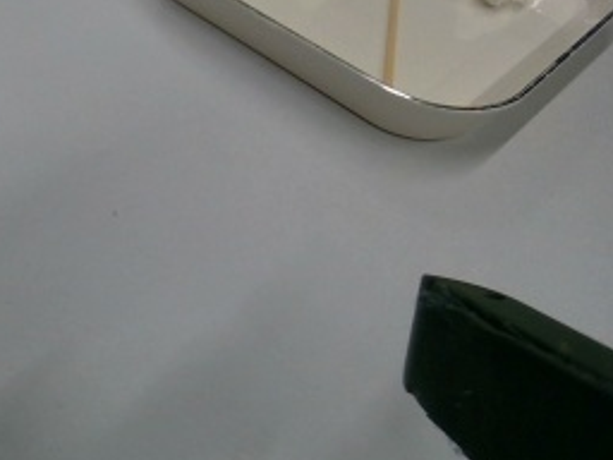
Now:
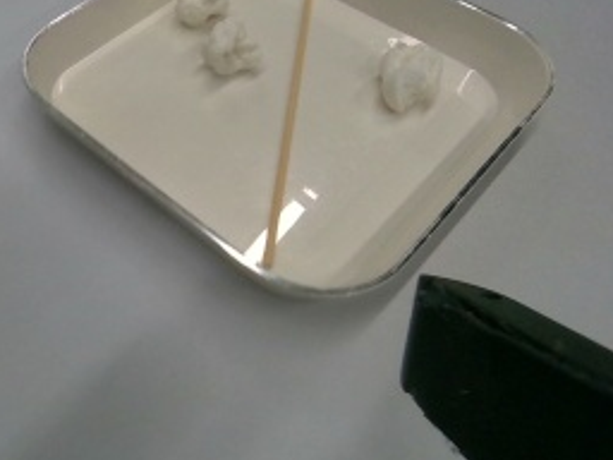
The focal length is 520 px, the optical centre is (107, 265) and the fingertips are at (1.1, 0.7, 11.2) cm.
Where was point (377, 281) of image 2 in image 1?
[499, 104]
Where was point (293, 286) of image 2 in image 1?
[420, 100]
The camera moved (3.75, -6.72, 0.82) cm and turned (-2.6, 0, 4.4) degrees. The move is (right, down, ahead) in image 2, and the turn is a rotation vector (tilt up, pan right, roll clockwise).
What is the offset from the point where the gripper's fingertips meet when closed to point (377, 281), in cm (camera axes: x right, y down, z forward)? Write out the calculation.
Same point in image 1: (499, 104)
Lens distortion: small
With the camera's turn undone = (499, 104) rotated by (2.6, 0, -4.4) degrees = (491, 47)
Disparity in y = 47 - 281 = -234 px
Pixels from centre = 47 - 265 = -218 px
Depth = (focal length × move down - pixels from centre × move ahead) / disparity = (520 × (-6.72) - (-218) × 0.82) / (-234) = (-3494.4 - (-178.76)) / (-234) = -3315.64 / (-234) = 14.2 cm
Right of the camera = (x - centre x) × depth / focal length = (377 - 107) × 14.2 / 520 = 7.4 cm
Down from the camera = (y - centre y) × depth / focal length = (281 - 265) × 14.2 / 520 = 0.4 cm
Offset = (right, down, depth) - fingertips = (7.4, 0.4, 14.2) - (1.1, 0.7, 11.2) = (6.3, -0.3, 3.0) cm
Would the fingertips close on that exact spot? no
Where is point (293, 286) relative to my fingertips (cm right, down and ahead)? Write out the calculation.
Same point in image 1: (420, 100)
Lens distortion: small
With the camera's turn undone = (420, 100) rotated by (2.6, 0, -4.4) degrees = (411, 50)
Disparity in y = 50 - 286 = -236 px
Pixels from centre = 50 - 265 = -215 px
Depth = (focal length × move down - pixels from centre × move ahead) / disparity = (520 × (-6.72) - (-215) × 0.82) / (-236) = (-3494.4 - (-176.3)) / (-236) = -3318.1 / (-236) = 14.1 cm
Right of the camera = (x - centre x) × depth / focal length = (293 - 107) × 14.1 / 520 = 5.0 cm
Down from the camera = (y - centre y) × depth / focal length = (286 - 265) × 14.1 / 520 = 0.6 cm
Offset = (right, down, depth) - fingertips = (5.0, 0.6, 14.1) - (1.1, 0.7, 11.2) = (3.9, -0.1, 2.9) cm
Would the fingertips close on that exact spot? no
